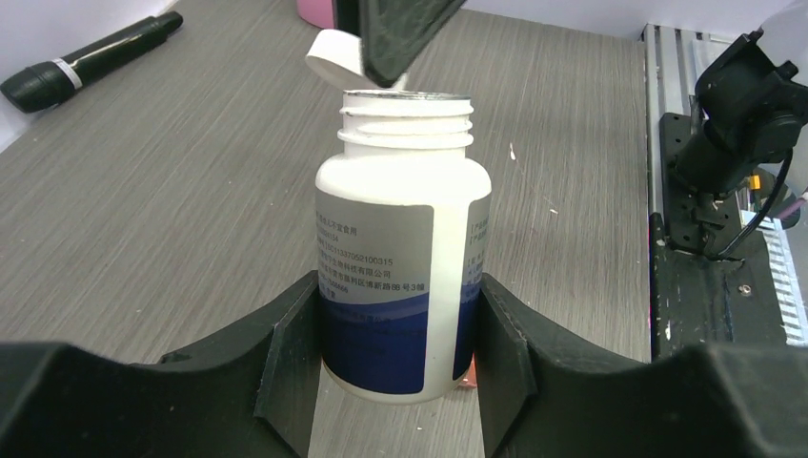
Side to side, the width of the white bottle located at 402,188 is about 4.5 centimeters.
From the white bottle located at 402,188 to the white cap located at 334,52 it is 7.7 centimeters.
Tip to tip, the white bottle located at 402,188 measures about 8.3 centimeters.
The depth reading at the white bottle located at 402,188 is 9.9 centimeters.
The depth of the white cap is 14.8 centimeters.
